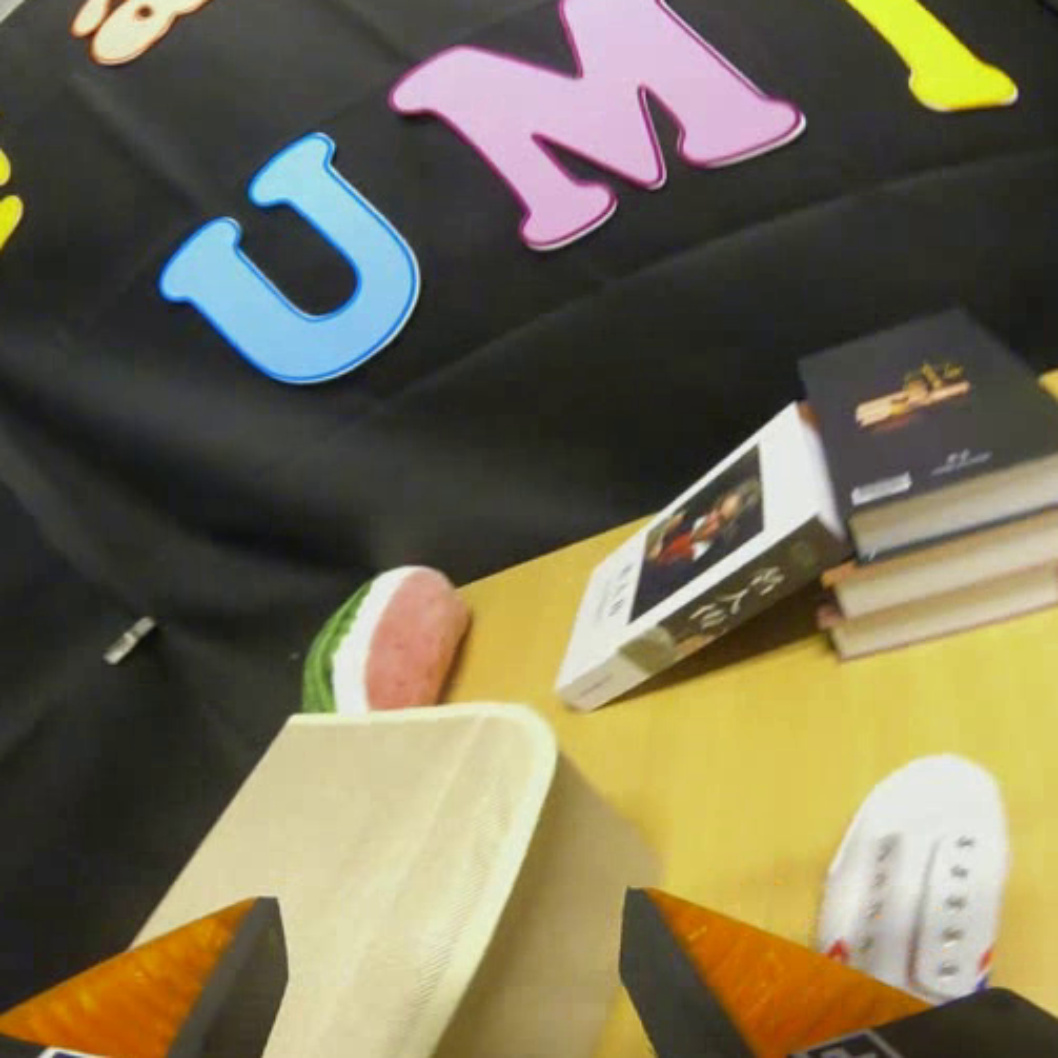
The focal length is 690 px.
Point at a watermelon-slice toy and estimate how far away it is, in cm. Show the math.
Location: (390, 644)
Endpoints: (314, 640), (463, 640)
Apparent size = 463 - 314 = 149 px
Actual size ≈ 15.4 cm
Depth = focal length · actual size / apparent size = 690 · 15.4 / 149 = 71.3 cm
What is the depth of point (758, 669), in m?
0.472
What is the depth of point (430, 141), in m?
0.559
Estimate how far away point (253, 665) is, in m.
1.164
